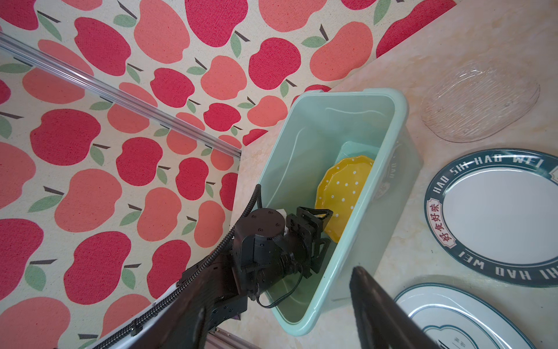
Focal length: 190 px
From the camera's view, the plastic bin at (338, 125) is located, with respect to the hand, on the right.
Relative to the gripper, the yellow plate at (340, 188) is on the right.
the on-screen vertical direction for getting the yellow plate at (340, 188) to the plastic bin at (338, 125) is up
